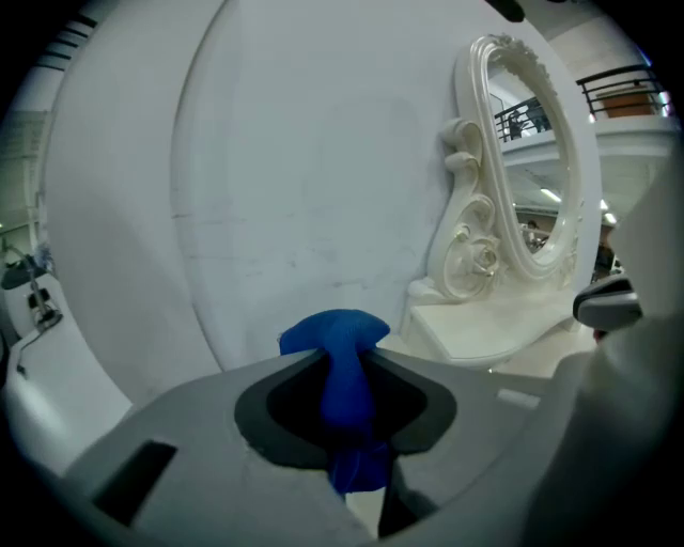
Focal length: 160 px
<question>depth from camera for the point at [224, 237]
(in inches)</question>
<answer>11.4</answer>
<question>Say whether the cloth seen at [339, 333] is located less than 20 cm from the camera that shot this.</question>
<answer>yes</answer>
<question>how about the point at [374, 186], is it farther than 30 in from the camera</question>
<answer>no</answer>
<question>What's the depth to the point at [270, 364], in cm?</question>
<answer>7.7</answer>
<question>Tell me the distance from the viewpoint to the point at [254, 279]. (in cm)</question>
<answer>32.4</answer>
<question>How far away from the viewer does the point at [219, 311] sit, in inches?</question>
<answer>13.6</answer>
